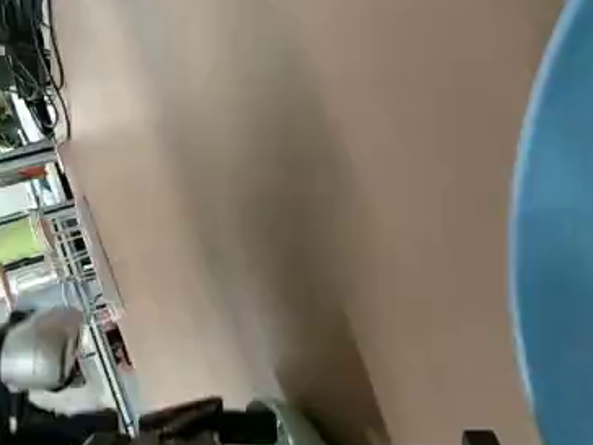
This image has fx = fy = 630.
ok so the spot at pixel column 25, row 52 and the spot at pixel column 496, row 181, which one is further away from the camera in this shot
Answer:
The spot at pixel column 25, row 52
Please identify which of the spot at pixel column 201, row 38 and the spot at pixel column 590, row 171 is nearest the camera.
Answer:
The spot at pixel column 590, row 171
The spot at pixel column 388, row 312 — depth in mm?
Answer:
Around 241 mm
Need depth of the spot at pixel column 259, row 279 from the camera. Answer in mm.
Answer:
Around 373 mm
